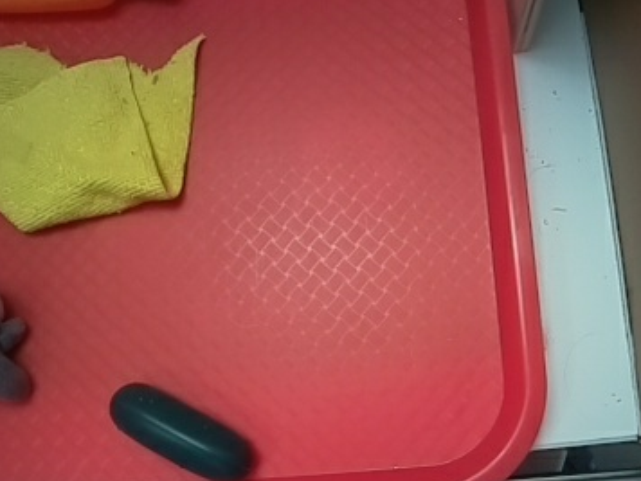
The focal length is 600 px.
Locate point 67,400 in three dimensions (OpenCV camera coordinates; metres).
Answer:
(-0.140, 0.087, 0.330)

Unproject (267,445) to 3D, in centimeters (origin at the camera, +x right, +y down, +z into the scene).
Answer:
(-3.0, 10.9, 31.1)

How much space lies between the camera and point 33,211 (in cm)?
34.6

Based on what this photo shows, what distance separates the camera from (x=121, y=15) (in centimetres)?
37.7

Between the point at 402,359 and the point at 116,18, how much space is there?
0.262 metres

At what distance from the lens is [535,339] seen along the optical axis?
11.73 inches

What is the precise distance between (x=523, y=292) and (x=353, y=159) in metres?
0.119

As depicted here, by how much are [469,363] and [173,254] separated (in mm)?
173

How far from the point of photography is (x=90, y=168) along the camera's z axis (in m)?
0.344

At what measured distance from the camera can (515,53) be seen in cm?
34.5

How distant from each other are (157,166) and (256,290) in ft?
0.292

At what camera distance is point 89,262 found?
34.6cm

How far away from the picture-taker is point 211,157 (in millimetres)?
351

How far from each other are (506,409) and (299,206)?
0.158 metres

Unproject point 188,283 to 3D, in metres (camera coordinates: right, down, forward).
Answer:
(-0.073, 0.024, 0.336)

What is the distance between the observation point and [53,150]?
13.80 inches

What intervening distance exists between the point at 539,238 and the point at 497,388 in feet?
0.283

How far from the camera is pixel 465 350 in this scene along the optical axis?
1.020 feet
